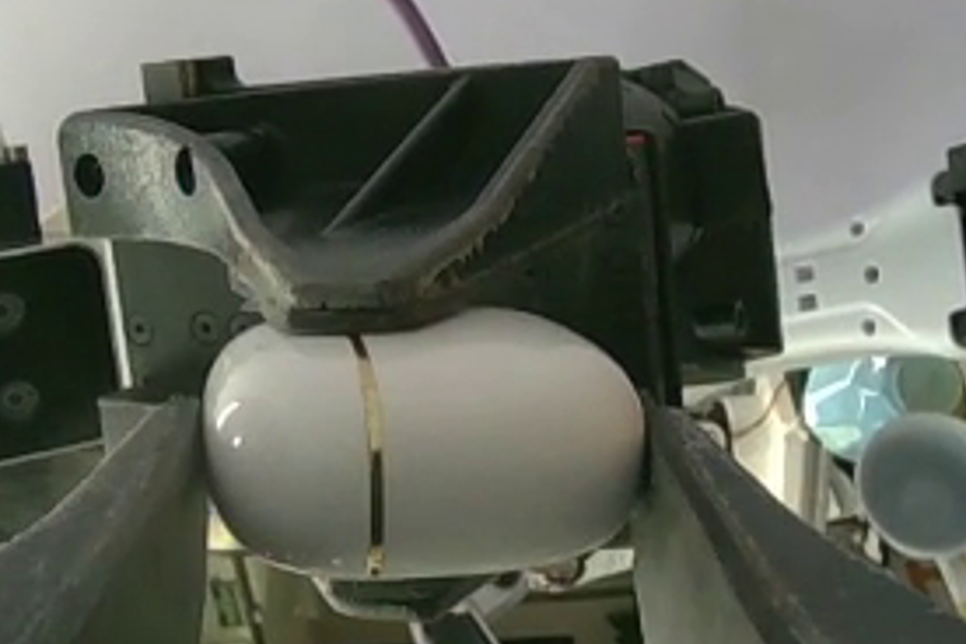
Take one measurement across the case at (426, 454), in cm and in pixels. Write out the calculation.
True span ≈ 2.5 cm
Opposite edges: (417, 331), (437, 579)
Apparent span = √((437 − 417)² + (579 − 331)²) = 249 px
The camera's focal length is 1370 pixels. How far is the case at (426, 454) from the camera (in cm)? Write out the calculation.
Depth = focal length × true span / apparent span = 1370 × 2.5 / 249 = 13.8 cm
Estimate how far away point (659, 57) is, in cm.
75.0
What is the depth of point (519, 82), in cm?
20.9
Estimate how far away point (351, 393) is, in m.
0.133
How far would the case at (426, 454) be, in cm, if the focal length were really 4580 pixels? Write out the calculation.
Depth = focal length × true span / apparent span = 4580 × 2.5 / 249 = 46.0 cm
